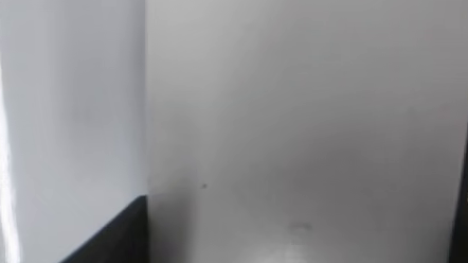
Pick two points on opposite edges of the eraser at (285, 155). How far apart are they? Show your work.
Actual span ~ 6.0 cm
Edge pixels: (149, 155), (463, 155)
Span in pixels = 463 - 149 = 314 px
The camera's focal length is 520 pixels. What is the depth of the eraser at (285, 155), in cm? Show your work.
Distance from the camera = focal length * actual span / span in pixels = 520 * 6.0 / 314 = 9.9 cm
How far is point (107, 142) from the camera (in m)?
0.148
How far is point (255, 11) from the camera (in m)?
0.094
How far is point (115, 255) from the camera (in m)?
0.089
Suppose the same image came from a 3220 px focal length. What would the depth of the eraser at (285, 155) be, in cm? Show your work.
Distance from the camera = focal length * actual span / span in pixels = 3220 * 6.0 / 314 = 61.5 cm
